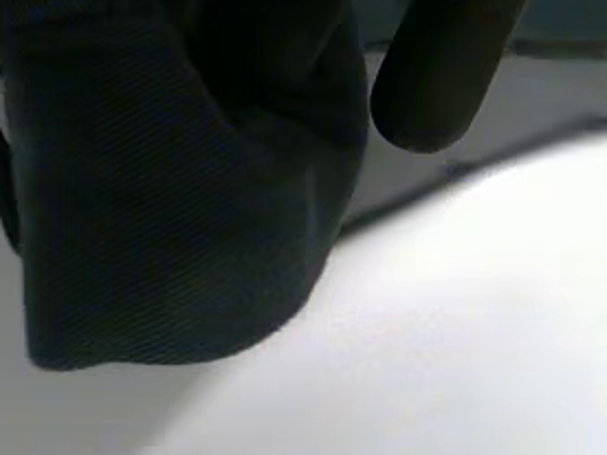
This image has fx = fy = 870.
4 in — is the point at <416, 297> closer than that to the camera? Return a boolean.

False

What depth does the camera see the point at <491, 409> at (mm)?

Around 219 mm

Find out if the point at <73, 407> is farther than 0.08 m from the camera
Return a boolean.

True

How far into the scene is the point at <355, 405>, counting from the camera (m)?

Around 0.199 m

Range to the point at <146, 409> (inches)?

Around 7.0 in

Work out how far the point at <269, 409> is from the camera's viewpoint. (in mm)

Around 189 mm

